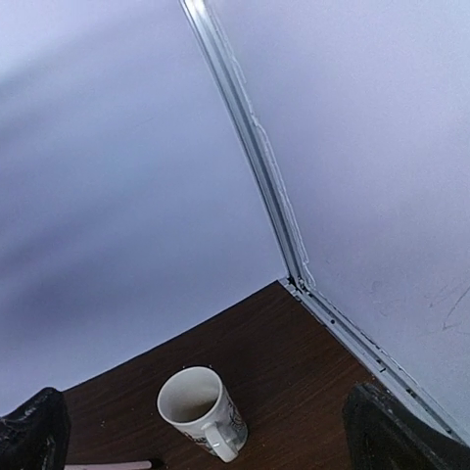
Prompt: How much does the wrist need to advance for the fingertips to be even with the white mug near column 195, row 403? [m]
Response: 0.240

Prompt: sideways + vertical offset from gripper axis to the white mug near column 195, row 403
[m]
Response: left: 0.010, down: 0.311

